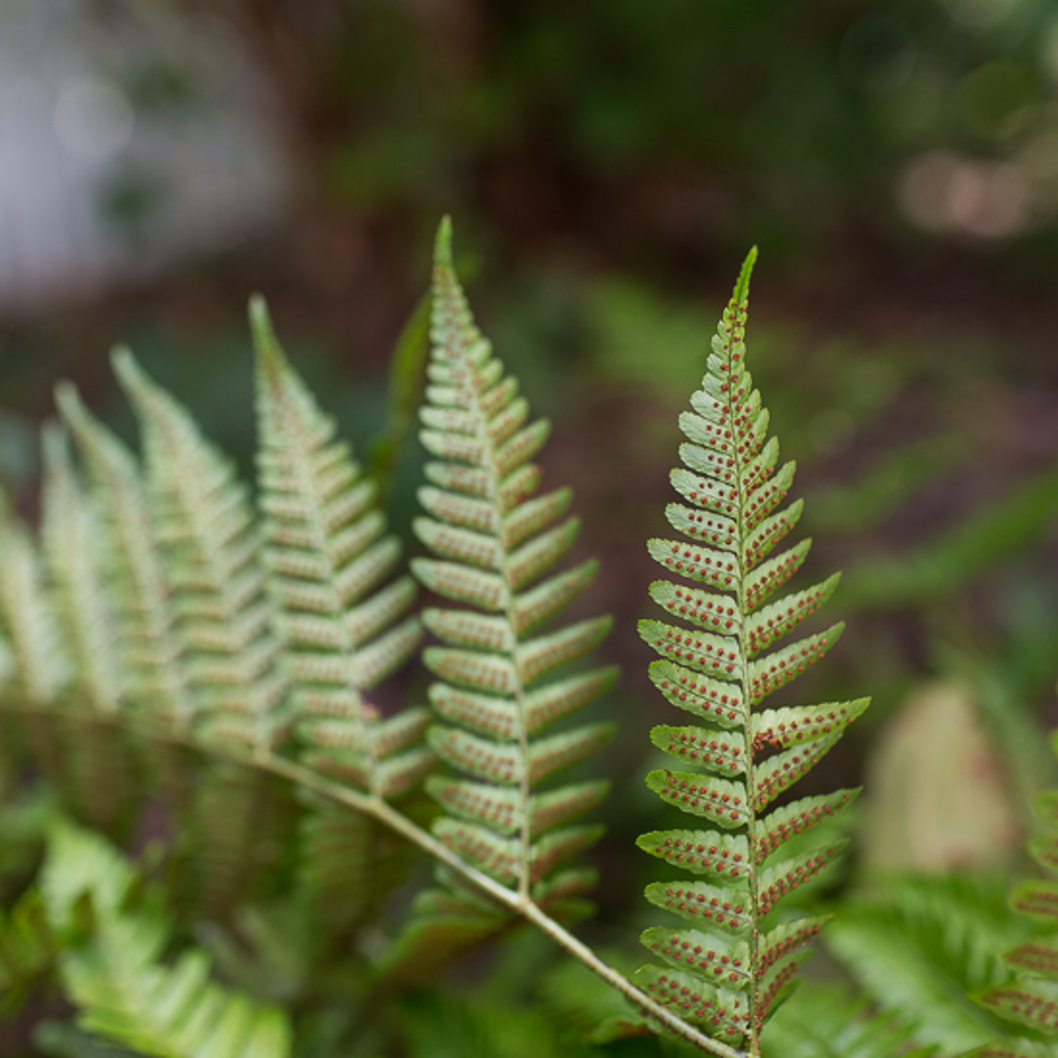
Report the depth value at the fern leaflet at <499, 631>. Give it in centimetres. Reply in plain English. The depth of the fern leaflet at <499, 631> is 23.8 centimeters.
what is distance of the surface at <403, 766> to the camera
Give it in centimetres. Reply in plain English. Along the camera's viewing axis, the surface at <403, 766> is 25.8 centimeters out.
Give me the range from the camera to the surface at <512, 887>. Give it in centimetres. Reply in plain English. Measured from the camera, the surface at <512, 887> is 24.0 centimeters away.
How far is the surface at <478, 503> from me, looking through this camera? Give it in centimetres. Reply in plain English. The z-distance from the camera to the surface at <478, 503> is 23.6 centimeters.
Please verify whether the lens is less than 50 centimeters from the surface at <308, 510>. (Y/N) Y.
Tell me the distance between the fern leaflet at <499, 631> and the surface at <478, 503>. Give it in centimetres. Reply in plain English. The actual distance between the fern leaflet at <499, 631> and the surface at <478, 503> is close to 2.0 centimeters.
